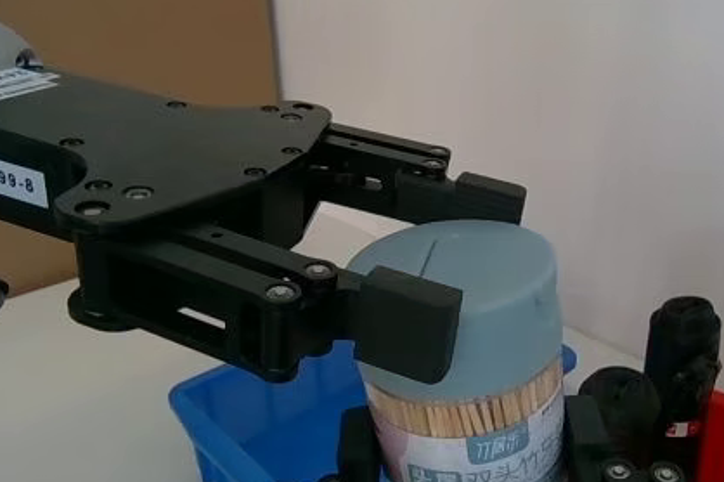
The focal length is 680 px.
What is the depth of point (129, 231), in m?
0.13
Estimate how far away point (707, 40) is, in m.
0.50
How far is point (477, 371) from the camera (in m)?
0.13
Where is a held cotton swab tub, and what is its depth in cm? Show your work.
Location: (470, 404)
Edges: (368, 404), (563, 386)
Size in pixels = √((563 − 368)² + (404 − 386)²) = 196 px
Physical size ≈ 4.2 cm
Depth = focal length × physical size ÷ size in pixels = 680 × 4.2 ÷ 196 = 14.6 cm
